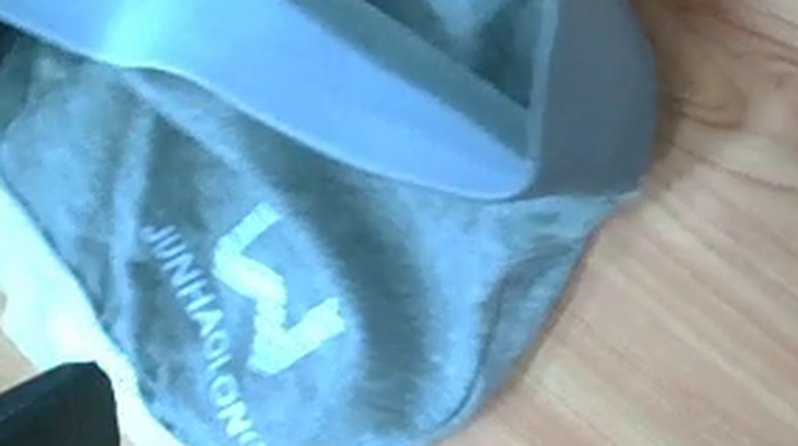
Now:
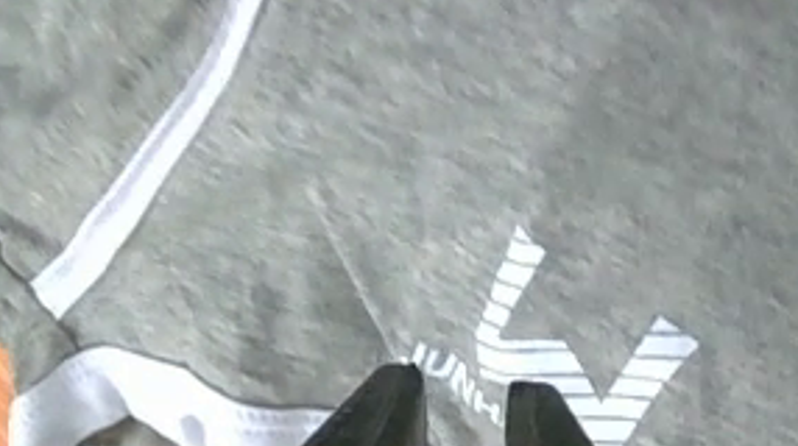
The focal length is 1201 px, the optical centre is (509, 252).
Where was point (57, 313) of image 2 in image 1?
out of view
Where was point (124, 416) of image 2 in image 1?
out of view
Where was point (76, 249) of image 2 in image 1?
out of view
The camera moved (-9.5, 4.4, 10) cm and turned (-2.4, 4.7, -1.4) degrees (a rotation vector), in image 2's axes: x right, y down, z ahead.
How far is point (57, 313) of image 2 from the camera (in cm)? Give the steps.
Match in image 1: out of view, so can't triangulate
Estimated depth ≈ 25.1 cm
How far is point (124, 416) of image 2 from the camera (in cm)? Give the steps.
Match in image 1: out of view, so can't triangulate
Estimated depth ≈ 25.8 cm
